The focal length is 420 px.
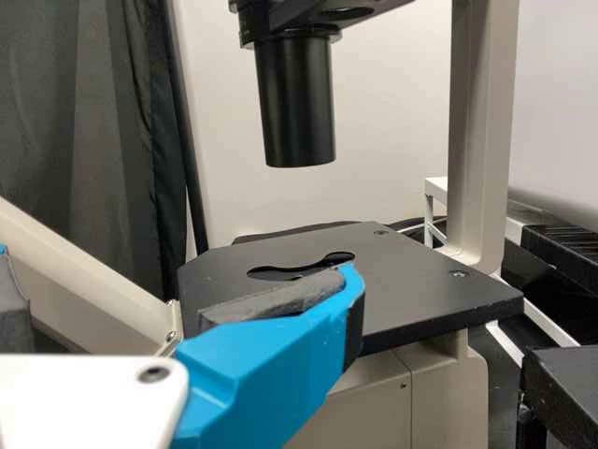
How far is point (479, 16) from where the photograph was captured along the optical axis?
273 mm

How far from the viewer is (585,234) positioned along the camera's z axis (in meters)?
0.397

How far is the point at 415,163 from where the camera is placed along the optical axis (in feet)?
3.129

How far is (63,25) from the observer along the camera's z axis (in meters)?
0.678

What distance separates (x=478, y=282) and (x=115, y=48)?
2.406 ft

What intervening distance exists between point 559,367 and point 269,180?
0.760 m

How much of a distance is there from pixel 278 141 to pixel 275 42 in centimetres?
5.0

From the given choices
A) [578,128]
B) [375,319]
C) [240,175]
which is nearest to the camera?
[375,319]

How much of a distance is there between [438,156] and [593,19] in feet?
2.146

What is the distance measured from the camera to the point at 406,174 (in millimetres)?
959

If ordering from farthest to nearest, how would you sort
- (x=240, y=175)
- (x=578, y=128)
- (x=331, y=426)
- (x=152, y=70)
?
(x=240, y=175), (x=152, y=70), (x=578, y=128), (x=331, y=426)

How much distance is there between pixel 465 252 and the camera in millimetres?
325

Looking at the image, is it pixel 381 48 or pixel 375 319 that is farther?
pixel 381 48

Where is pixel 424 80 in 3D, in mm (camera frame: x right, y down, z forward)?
(275, -299, 903)

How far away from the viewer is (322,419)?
263mm

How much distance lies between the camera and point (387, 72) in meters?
0.891

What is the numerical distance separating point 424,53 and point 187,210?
598mm

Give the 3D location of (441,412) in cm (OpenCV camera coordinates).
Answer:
(9.8, 12.9, 28.6)

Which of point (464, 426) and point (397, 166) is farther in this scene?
point (397, 166)

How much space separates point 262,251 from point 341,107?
2.091 feet

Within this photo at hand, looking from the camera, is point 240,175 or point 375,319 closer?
point 375,319

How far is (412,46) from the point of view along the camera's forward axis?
2.889 ft

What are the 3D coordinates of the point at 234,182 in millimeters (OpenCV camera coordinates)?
(-133, -83, 914)
